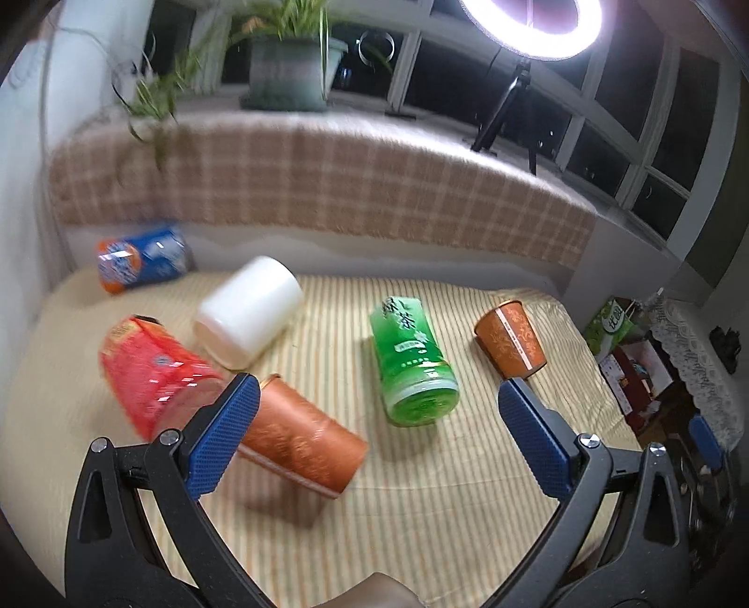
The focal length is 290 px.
is the potted plant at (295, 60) down or up from the white cup in the frame
up
The white cup doesn't move. Which way, right or left, does the green bottle need to travel in the image to reach it?
left
is the green bottle more than 1 in across
(yes/no)
yes
Which way must the striped cloth at (443, 510) move to reach the white cup, left or right?
left
Does the striped cloth at (443, 510) appear to the left or to the right of the potted plant in the frame?
right
Quick one: in the image, is the striped cloth at (443, 510) down or up from the white cup?
down
In the image, to move the striped cloth at (443, 510) to the green bottle, is the direction down or up?
up
